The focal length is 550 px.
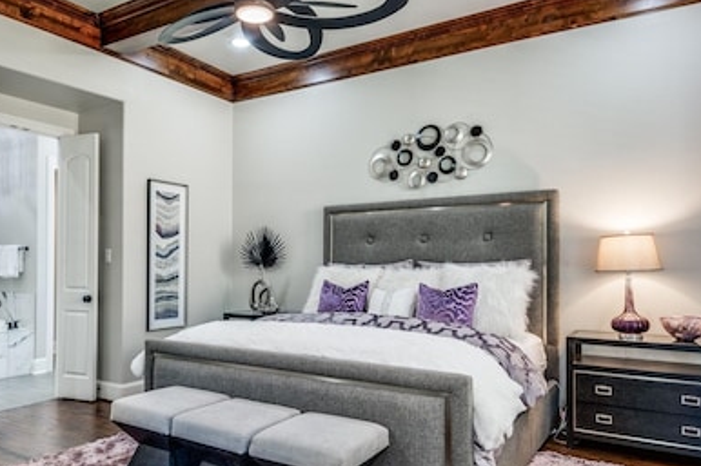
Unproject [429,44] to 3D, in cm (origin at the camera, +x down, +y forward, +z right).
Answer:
(-154, 477, 63)

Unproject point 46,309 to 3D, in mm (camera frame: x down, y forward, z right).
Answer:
(876, 5948, -3488)

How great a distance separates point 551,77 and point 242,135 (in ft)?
9.89

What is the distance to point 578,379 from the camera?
3535mm

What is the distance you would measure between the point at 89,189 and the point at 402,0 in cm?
336

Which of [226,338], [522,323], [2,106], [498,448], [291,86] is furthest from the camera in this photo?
[291,86]

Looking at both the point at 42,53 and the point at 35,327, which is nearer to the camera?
the point at 42,53

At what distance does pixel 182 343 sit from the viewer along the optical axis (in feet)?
10.1

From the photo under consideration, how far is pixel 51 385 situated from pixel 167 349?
296cm

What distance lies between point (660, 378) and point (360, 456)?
7.18 feet

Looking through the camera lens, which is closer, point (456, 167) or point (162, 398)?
point (162, 398)

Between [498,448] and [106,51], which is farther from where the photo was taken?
[106,51]

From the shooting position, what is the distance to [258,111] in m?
5.71

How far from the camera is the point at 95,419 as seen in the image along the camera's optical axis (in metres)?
3.94

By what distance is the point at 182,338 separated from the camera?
3194 millimetres

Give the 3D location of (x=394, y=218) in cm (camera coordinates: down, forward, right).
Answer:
(-11, 472, 36)

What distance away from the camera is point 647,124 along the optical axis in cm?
394

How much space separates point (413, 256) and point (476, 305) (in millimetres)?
968

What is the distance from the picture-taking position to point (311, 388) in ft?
8.46

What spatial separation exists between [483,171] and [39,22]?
11.7 feet

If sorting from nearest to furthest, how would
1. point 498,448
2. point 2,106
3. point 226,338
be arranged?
point 498,448
point 226,338
point 2,106

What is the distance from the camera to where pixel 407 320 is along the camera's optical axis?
3.44 metres

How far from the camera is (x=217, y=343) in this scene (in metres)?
3.00
